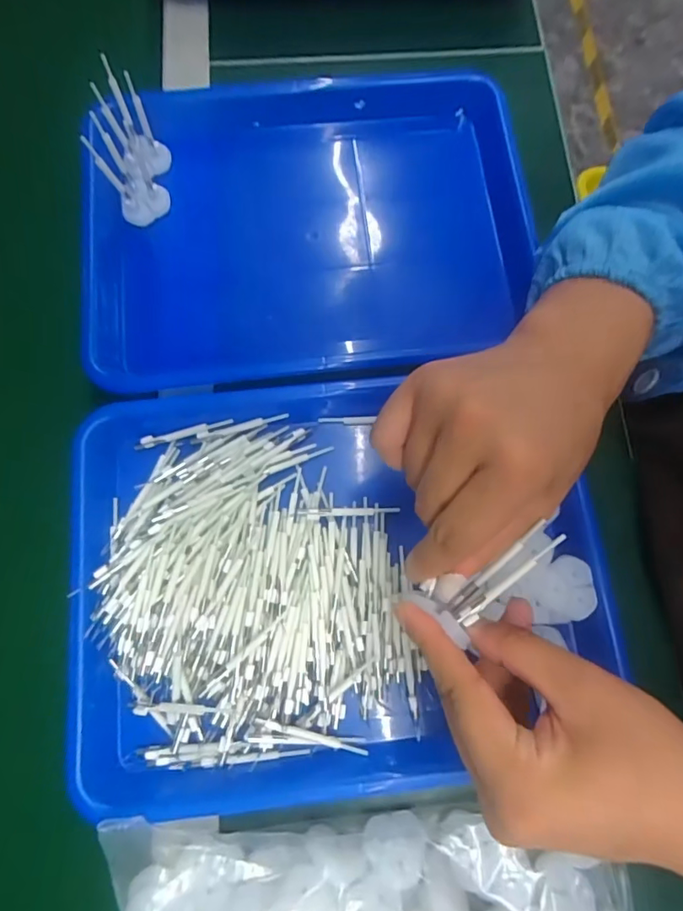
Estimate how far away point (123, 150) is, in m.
0.35
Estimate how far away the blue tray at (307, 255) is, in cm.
41.1
